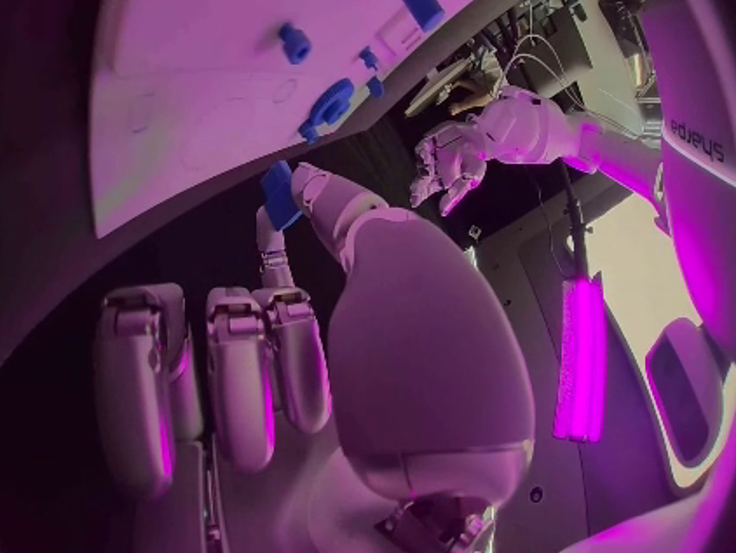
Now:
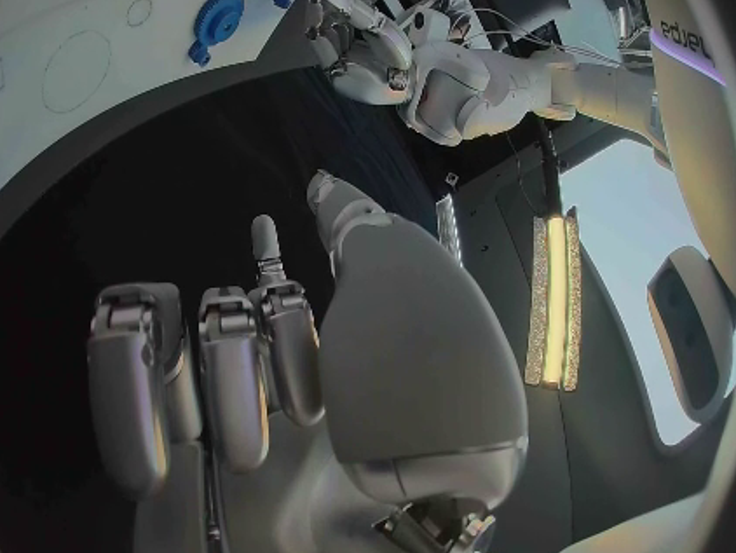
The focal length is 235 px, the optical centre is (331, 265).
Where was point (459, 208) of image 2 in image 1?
[481, 260]
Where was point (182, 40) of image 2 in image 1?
[299, 118]
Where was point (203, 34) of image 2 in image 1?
[319, 115]
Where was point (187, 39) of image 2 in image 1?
[303, 117]
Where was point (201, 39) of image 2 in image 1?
[315, 119]
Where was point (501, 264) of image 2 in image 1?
[524, 318]
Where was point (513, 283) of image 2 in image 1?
[536, 338]
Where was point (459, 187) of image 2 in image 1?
[482, 240]
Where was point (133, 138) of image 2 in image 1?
[228, 196]
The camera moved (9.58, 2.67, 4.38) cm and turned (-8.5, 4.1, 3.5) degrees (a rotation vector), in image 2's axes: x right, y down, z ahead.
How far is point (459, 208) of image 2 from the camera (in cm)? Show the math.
Same point in image 1: (481, 260)
Lens distortion: too large to triangulate
Depth by eye: about 235.9 cm
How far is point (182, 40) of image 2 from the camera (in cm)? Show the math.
Same point in image 1: (299, 118)
Lens distortion: too large to triangulate
Depth by eye: about 17.4 cm
